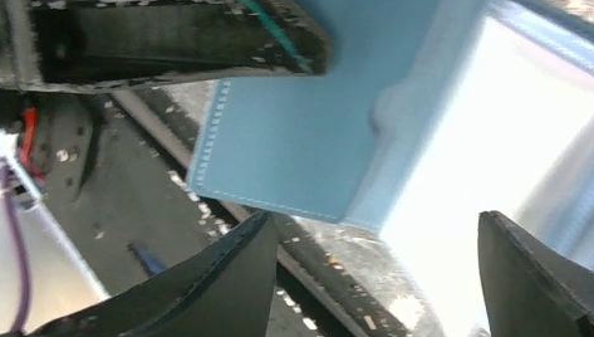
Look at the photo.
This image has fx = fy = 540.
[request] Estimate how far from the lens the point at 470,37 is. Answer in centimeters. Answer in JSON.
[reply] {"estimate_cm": 16.4}
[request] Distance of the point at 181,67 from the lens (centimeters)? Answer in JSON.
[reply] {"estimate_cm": 16.1}
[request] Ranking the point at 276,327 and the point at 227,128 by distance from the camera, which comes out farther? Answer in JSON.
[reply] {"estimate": "point at 276,327"}
